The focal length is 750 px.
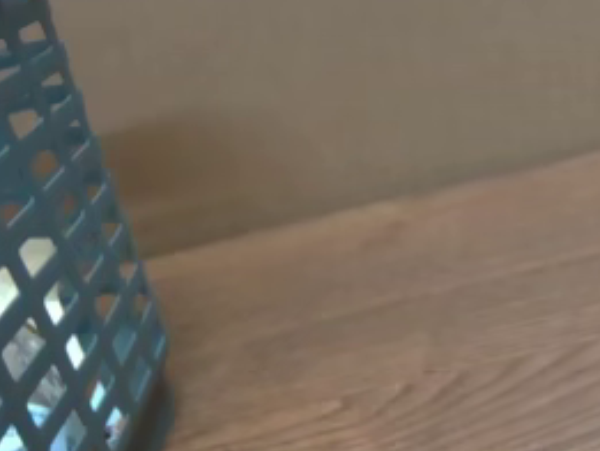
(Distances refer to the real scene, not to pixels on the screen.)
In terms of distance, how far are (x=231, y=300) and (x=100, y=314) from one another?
0.568ft

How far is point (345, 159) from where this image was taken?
64.3 cm

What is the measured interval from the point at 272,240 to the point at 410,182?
125mm

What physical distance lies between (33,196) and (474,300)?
9.80 inches

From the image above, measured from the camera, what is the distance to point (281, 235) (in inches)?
25.31

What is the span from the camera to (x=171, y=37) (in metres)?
0.626

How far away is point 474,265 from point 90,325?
244 millimetres

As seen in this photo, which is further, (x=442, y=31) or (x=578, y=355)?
(x=442, y=31)

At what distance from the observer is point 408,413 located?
381 millimetres

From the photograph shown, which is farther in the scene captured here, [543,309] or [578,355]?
[543,309]

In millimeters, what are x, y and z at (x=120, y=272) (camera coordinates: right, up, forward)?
(-88, -25, 410)

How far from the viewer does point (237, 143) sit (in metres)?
0.653

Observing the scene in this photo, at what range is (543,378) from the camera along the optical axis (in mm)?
365

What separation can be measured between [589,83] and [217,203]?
332mm

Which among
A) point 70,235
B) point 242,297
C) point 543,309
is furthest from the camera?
point 242,297

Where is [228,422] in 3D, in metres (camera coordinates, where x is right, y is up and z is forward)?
(-0.038, -0.110, 0.431)

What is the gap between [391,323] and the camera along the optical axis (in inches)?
18.20

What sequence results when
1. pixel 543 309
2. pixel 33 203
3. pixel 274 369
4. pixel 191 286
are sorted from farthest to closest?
pixel 191 286 → pixel 274 369 → pixel 543 309 → pixel 33 203

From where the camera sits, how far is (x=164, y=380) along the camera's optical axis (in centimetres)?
46.6

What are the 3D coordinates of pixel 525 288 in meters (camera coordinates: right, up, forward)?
(0.138, -0.039, 0.444)

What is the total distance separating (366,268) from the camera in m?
0.540

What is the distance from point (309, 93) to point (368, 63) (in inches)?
2.16

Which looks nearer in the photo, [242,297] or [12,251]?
[12,251]
